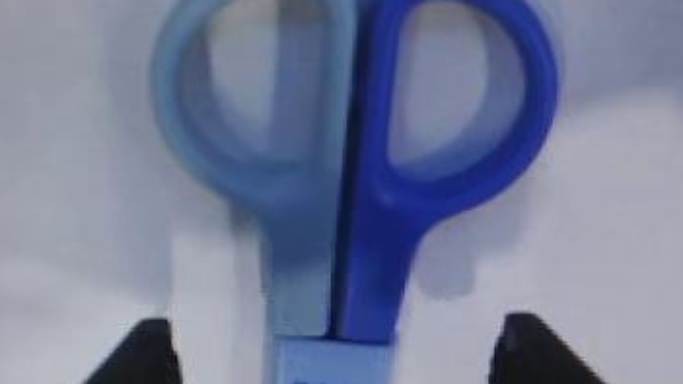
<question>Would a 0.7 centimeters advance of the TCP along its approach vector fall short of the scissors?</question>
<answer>Yes.</answer>
